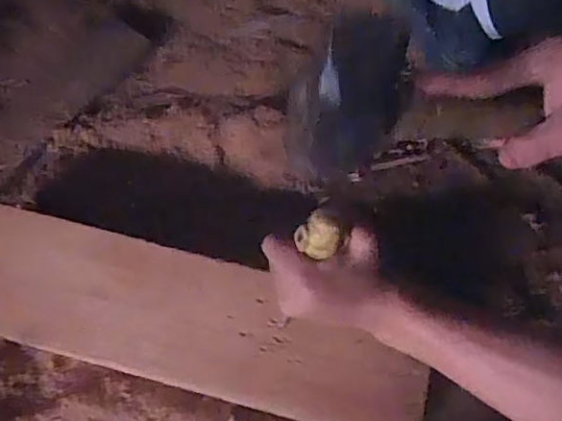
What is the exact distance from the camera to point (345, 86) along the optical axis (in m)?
0.686

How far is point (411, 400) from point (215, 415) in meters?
0.184

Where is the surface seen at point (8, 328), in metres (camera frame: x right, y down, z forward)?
(-0.259, 0.111, 0.548)

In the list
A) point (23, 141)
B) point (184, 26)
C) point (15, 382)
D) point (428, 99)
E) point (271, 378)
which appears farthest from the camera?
point (184, 26)

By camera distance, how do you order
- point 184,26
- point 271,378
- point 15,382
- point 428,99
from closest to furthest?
point 428,99, point 271,378, point 15,382, point 184,26

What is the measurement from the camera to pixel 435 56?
0.656 metres

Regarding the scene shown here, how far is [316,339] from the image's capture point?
52.0 cm

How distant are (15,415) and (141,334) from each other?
17.0cm

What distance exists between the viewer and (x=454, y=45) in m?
0.646

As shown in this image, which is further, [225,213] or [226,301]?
[225,213]

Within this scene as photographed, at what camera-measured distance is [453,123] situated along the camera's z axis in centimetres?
30.8

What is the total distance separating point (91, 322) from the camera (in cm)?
54.6

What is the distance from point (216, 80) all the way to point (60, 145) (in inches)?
7.98

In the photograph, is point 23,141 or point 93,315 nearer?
point 93,315

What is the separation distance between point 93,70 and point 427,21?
0.427 metres

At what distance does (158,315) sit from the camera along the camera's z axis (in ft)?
1.759

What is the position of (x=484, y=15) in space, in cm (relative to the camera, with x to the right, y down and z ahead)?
(23.1, -22.0, 61.7)

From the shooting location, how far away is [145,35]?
73.5cm

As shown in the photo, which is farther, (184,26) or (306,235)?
(184,26)

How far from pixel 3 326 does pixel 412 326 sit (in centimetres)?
39.3

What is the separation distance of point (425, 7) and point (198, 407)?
517 mm

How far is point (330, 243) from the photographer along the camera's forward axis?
354mm

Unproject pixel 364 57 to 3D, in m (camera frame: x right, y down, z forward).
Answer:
(0.104, -0.190, 0.683)
